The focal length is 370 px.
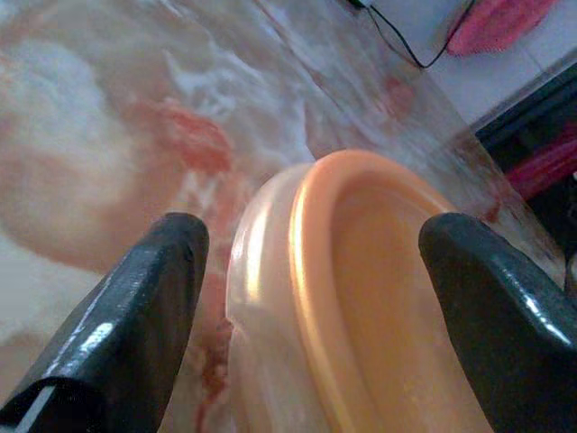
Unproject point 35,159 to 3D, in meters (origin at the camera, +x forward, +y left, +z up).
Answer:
(0.114, 0.081, 0.018)

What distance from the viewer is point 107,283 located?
64 millimetres

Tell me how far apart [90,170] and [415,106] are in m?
0.43

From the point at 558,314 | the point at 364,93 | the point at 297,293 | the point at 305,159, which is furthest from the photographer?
the point at 364,93

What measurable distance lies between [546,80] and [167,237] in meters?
0.92

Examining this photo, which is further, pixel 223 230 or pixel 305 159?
pixel 305 159

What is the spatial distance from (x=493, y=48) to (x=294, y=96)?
686 mm

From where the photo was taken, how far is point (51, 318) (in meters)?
0.09

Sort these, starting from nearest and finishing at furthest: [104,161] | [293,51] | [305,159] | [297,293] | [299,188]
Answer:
[297,293]
[299,188]
[104,161]
[305,159]
[293,51]

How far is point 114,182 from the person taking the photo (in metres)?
0.13

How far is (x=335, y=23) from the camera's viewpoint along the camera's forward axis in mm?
442

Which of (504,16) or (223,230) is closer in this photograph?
(223,230)

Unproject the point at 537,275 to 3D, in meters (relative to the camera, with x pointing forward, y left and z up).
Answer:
(0.067, -0.046, -0.011)

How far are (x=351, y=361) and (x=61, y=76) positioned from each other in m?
0.14

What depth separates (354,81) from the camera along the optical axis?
36.5 cm

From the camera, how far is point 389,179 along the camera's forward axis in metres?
0.14

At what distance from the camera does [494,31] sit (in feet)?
2.33

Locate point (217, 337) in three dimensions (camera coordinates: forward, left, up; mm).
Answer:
(120, 24, -40)

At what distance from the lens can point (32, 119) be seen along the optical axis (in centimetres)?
12.1

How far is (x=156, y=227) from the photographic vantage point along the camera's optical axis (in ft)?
0.30

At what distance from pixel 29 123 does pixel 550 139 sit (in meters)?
0.92

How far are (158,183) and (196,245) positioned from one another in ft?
0.20

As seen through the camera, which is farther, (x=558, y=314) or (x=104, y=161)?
(x=104, y=161)
